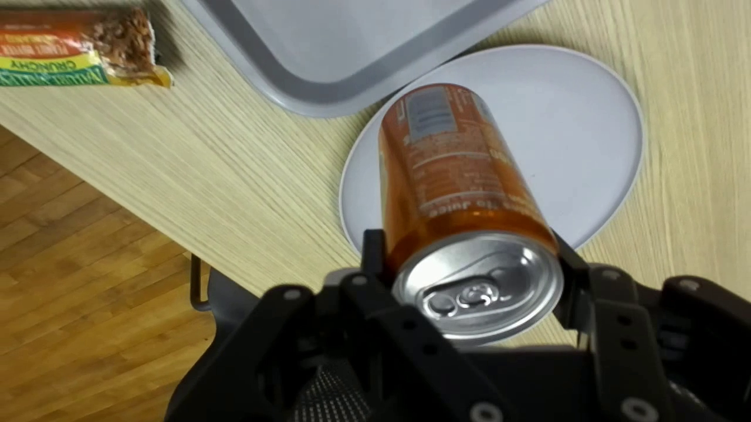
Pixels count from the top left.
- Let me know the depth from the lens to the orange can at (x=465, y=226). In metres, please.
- 0.118 metres, roughly.
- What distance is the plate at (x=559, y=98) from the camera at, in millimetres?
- The depth is 335 millimetres.
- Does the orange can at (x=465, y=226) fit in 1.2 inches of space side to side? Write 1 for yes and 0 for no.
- 0
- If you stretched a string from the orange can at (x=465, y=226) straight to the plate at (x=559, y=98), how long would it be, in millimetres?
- Close to 264 millimetres.
